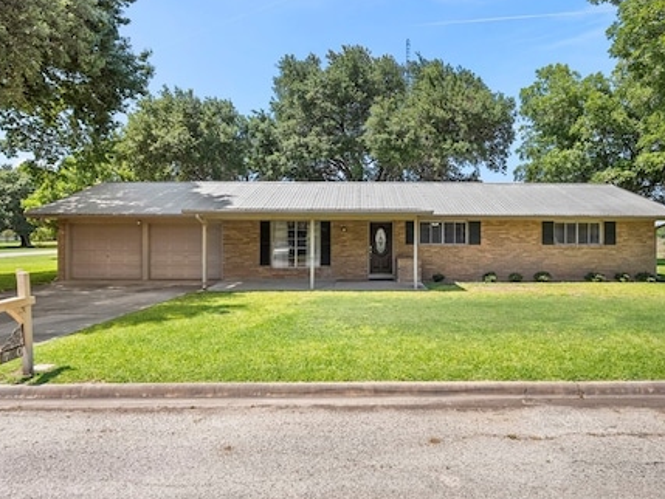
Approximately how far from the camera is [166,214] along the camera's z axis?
50.7 feet

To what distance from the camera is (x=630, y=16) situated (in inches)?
463

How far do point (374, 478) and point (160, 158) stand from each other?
2954cm

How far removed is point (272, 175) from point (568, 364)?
2689 cm

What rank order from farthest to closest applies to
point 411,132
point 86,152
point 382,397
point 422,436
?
point 411,132, point 86,152, point 382,397, point 422,436

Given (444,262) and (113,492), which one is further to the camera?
(444,262)

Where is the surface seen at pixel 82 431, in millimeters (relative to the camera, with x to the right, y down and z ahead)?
(-2105, 1545, 4390)

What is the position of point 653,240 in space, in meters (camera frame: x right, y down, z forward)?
(11.07, -0.30, 15.76)

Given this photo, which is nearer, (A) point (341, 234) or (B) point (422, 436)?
(B) point (422, 436)

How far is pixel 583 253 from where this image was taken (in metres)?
15.8

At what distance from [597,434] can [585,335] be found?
3522 mm

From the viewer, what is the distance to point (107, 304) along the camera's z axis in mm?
11524

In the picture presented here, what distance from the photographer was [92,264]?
54.2 ft

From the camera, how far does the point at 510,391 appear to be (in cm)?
494

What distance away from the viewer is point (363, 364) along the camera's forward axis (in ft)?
18.9

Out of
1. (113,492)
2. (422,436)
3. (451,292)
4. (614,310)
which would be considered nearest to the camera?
(113,492)

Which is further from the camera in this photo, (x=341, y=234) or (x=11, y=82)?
(x=341, y=234)

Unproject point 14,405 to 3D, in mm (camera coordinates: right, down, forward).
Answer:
(-3130, 1537, 5166)

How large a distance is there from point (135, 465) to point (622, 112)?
26.9 metres

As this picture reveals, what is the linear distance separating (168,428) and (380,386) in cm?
205

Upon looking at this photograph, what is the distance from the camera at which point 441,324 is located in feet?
26.5

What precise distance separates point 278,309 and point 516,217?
9.08 meters

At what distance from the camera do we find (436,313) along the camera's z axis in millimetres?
9206
